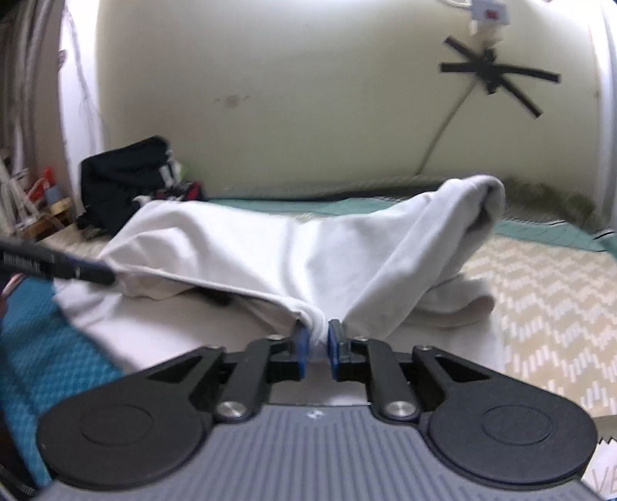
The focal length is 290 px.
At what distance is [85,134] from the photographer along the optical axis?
0.629 m

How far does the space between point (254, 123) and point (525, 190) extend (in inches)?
20.42

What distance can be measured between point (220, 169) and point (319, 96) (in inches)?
10.95

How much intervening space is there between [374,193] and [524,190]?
0.262 m

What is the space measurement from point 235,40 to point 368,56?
11.00 inches

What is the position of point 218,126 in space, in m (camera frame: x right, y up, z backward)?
(-0.222, 0.286, -0.555)

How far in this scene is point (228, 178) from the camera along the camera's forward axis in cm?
60.7

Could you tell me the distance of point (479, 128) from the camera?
1.292 ft

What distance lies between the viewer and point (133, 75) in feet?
1.815

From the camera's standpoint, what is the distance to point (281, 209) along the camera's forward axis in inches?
18.42

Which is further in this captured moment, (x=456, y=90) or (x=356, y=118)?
(x=356, y=118)

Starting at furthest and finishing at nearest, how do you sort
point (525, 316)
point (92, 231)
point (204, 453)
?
1. point (92, 231)
2. point (525, 316)
3. point (204, 453)

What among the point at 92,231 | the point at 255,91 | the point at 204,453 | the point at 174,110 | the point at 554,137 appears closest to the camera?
the point at 204,453

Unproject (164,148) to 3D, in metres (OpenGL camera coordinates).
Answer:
(-0.341, 0.241, -0.537)

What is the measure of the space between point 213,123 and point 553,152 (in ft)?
2.226

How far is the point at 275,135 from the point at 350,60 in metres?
0.206

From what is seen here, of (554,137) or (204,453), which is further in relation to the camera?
(554,137)

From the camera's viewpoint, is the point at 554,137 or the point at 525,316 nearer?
the point at 525,316

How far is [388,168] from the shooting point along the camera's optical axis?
484 mm

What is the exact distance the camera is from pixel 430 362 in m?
0.077

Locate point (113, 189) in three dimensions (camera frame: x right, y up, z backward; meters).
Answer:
(-0.395, 0.133, -0.437)

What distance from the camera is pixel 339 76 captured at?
1.425 ft

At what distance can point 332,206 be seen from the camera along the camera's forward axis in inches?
17.57
